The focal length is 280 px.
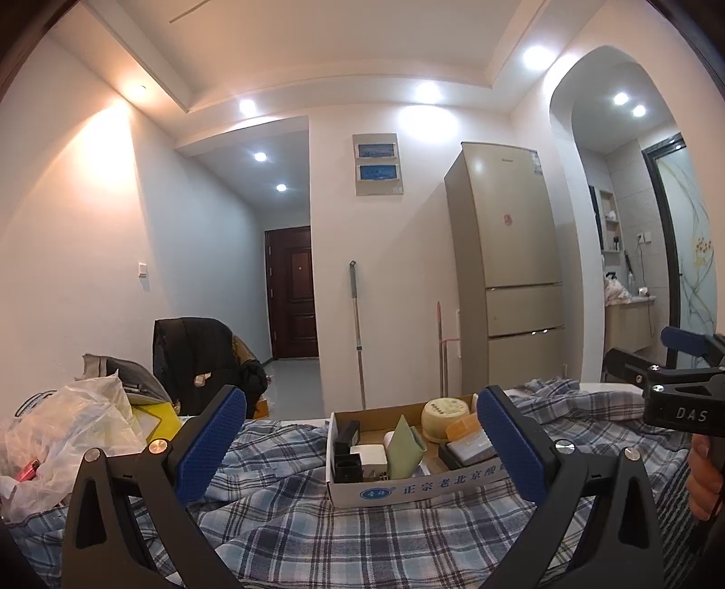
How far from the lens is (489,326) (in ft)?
4.306

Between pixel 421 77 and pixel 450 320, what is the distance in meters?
1.747

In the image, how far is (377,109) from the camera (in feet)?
5.797

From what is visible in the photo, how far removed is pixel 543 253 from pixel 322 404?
2140 mm

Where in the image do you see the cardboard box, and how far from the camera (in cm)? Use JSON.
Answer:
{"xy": [385, 491], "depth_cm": 23.7}

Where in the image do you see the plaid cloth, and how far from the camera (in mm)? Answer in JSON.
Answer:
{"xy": [294, 521], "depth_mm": 203}

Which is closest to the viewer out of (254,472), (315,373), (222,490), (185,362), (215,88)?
(222,490)

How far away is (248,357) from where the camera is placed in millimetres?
1429

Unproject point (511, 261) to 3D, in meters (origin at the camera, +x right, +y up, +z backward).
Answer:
(0.776, 0.234, -1.293)

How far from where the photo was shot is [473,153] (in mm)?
1280

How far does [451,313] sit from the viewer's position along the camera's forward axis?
1775 millimetres

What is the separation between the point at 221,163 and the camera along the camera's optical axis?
240.2 cm

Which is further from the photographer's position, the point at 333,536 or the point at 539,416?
the point at 539,416

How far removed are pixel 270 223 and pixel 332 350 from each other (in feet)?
11.164

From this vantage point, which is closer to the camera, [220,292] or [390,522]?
[390,522]

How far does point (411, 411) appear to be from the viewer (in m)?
0.421

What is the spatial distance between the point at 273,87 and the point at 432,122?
4.000 ft

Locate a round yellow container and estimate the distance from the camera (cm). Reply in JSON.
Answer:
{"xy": [444, 419], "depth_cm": 35.2}

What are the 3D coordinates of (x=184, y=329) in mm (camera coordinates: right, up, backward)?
(-950, -123, -1269)

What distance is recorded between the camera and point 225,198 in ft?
9.673
